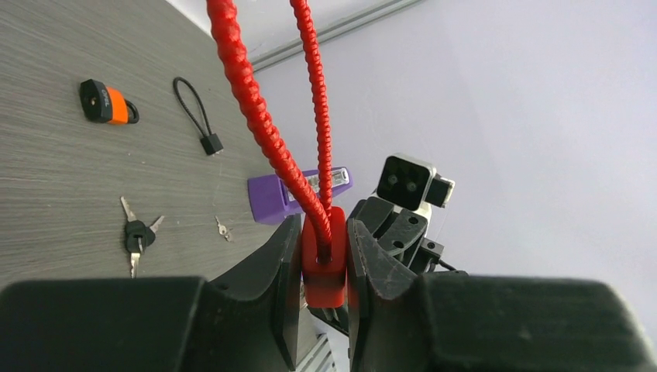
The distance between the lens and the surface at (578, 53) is 28.6 inches.
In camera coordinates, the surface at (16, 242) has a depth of 10.8 inches.
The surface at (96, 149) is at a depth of 14.6 inches.
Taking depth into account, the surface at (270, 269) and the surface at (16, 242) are 12.0 inches apart.
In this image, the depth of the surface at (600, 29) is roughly 28.4 inches.
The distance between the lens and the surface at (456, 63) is 31.1 inches.
